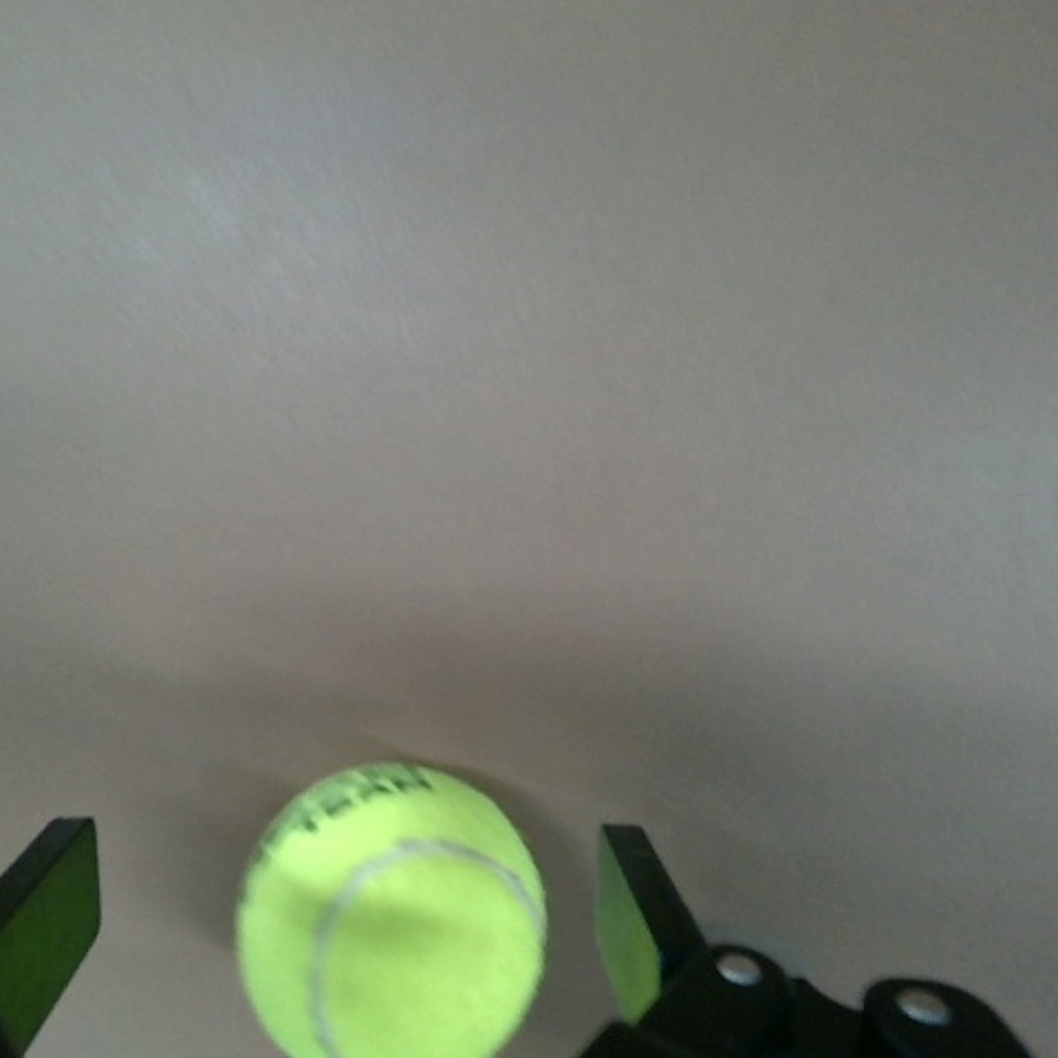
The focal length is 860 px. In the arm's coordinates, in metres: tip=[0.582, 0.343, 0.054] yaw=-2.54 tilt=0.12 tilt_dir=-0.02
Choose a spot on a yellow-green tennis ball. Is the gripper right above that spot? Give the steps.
Yellow-green tennis ball: at (393, 904)
Going straight down, the gripper lands at: (373, 793)
Error right in the image: about 0.005 m
Error up in the image: about -0.017 m
Image right, in the arm's axes = (cos(yaw), sin(yaw)) = (cos(-2.54), sin(-2.54)) = (-0.824, -0.566)
Image up, in the arm's axes = (-sin(yaw), cos(yaw)) = (0.566, -0.824)
Move = error right * image right + error up * image up = 0.005 * (-0.824, -0.566) + (-0.017) * (0.566, -0.824) = (-0.014, 0.011) m
Goal = tip + move = (0.582, 0.343) + (-0.014, 0.011) = (0.568, 0.354) m
Length of the move = sqrt((-0.014)^2 + 0.011^2) = 0.018 m
Lined up (within 0.02 m)? 0.018 < 0.02, so yes
